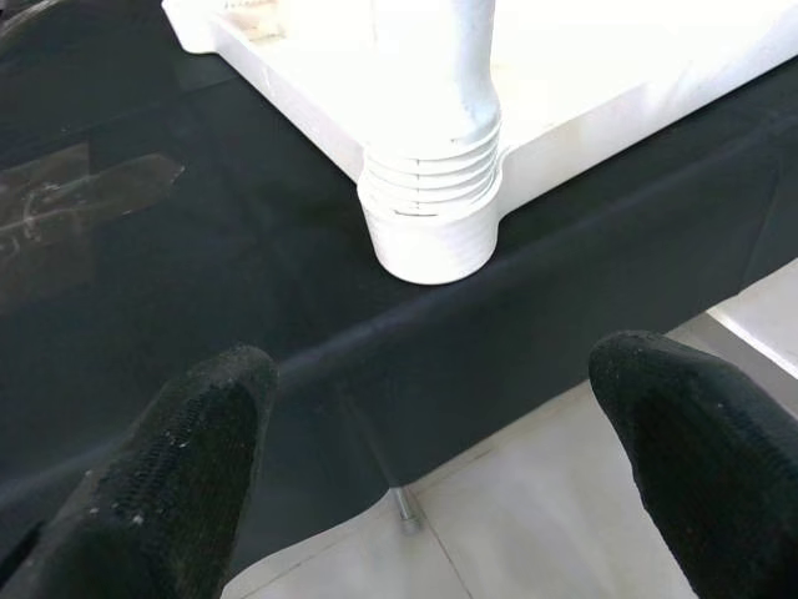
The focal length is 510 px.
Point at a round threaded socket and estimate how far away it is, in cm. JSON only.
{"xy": [435, 221], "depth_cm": 20.8}
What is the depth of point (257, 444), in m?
0.09
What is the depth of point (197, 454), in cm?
6.8
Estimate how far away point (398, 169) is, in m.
0.20
